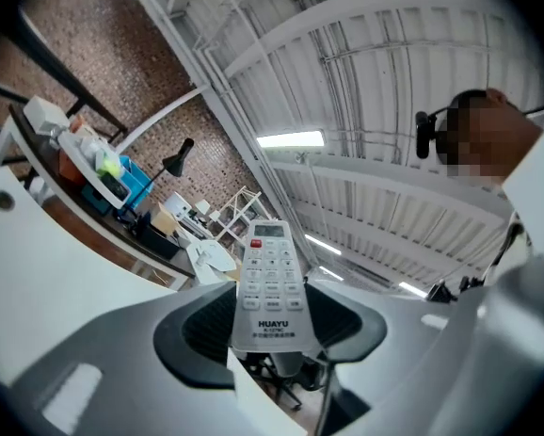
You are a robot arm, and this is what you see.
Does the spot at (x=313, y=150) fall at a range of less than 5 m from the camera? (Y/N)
Y
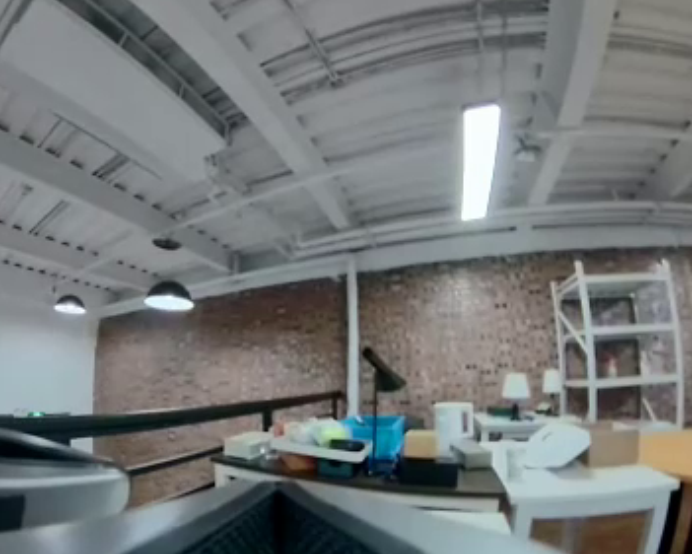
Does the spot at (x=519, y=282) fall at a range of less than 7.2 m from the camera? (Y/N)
Y
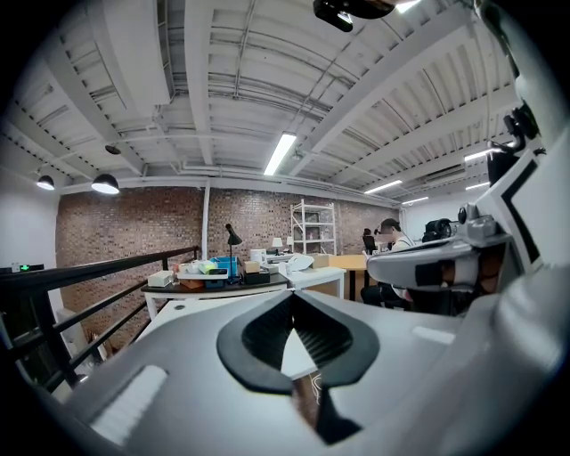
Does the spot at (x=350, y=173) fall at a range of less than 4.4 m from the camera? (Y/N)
Y
